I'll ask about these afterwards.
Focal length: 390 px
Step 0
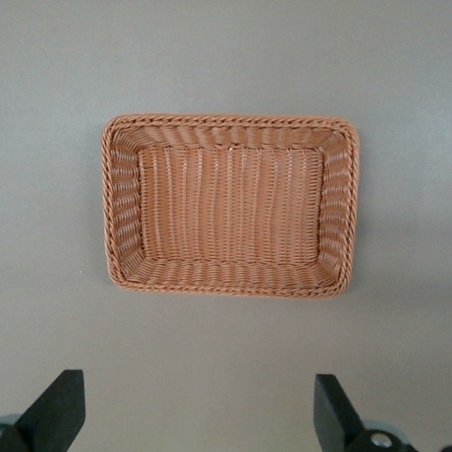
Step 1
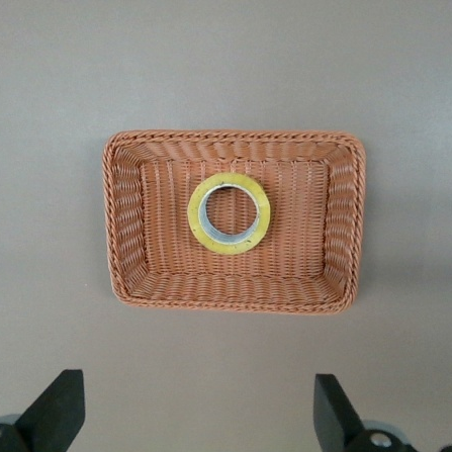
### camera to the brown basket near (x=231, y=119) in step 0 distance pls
approximately 51.4 centimetres

